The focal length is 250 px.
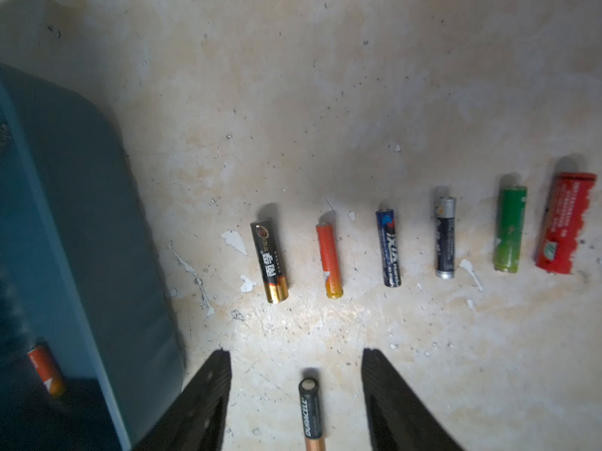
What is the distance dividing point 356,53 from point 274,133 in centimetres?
6.0

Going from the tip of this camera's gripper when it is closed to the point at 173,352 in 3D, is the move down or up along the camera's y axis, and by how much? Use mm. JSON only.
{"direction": "down", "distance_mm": 31}

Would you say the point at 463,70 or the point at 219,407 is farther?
the point at 463,70

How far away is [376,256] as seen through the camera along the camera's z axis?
0.158 m

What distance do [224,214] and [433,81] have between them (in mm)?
140

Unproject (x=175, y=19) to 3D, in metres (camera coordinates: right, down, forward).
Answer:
(-0.076, -0.116, 0.146)

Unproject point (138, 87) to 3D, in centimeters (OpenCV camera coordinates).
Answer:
(-10.5, -8.4, 15.5)

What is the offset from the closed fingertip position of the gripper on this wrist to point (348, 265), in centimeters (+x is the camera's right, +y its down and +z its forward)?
(3.1, -2.7, 6.6)

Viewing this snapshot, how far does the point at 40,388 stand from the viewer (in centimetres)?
19.1

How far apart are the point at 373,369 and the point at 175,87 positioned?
6.93 inches

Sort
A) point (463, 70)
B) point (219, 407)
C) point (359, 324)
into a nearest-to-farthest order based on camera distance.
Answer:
1. point (219, 407)
2. point (463, 70)
3. point (359, 324)

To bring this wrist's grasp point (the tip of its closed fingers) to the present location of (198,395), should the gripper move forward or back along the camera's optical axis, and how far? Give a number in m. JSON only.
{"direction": "back", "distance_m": 0.027}

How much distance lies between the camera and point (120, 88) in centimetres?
15.7

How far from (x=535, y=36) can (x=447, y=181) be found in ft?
0.245

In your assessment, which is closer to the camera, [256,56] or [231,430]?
[256,56]

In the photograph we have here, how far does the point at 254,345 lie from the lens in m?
0.178

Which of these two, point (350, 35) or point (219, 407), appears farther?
point (350, 35)

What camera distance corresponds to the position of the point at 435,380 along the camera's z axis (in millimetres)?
168

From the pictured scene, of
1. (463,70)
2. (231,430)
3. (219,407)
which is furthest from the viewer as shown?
(231,430)

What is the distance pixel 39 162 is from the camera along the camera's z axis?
4.00 inches

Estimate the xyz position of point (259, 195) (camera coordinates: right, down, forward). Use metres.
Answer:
(-0.027, -0.018, 0.159)

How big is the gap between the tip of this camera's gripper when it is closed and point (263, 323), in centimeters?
8.4

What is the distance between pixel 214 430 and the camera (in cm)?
8.2

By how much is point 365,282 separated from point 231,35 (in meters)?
0.160

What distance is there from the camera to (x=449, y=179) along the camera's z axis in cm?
14.7

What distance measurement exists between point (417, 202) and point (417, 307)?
6.0cm

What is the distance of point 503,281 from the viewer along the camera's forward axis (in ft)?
0.503
